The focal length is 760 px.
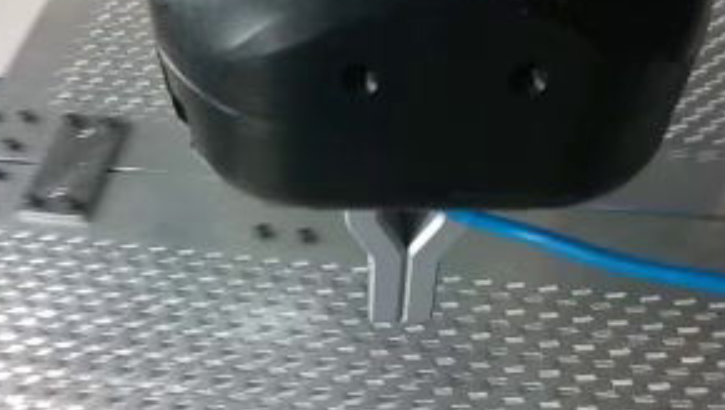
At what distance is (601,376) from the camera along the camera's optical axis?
436 millimetres

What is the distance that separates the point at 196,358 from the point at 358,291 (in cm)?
11.0

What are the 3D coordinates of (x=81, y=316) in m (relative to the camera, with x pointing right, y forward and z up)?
(-0.182, 0.485, -0.072)

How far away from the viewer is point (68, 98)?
61.8cm

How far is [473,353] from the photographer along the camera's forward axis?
0.450m

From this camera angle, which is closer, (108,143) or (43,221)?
(43,221)

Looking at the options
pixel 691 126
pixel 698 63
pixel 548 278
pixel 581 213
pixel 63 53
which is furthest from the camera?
pixel 63 53

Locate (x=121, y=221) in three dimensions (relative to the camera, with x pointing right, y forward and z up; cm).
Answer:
(-17.0, 53.3, -1.1)

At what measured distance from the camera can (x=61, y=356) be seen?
0.467 metres

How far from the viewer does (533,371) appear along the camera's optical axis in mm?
441

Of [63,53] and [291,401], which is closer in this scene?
[291,401]

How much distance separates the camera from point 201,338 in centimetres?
46.9

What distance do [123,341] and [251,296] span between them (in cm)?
8.4

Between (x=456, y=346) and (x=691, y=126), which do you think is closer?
(x=456, y=346)

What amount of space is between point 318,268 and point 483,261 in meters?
0.108

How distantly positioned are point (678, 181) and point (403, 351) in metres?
0.229

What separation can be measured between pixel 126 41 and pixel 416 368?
396 millimetres

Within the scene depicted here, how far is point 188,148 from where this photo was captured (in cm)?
57.5

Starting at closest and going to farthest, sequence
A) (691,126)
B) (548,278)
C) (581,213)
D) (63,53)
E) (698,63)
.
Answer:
(548,278)
(581,213)
(691,126)
(698,63)
(63,53)

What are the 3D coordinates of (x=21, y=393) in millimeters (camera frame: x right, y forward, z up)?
(-207, 451, -114)

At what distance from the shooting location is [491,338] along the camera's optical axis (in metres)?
0.456

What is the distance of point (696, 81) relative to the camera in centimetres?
58.9

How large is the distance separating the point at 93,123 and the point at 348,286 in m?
0.253
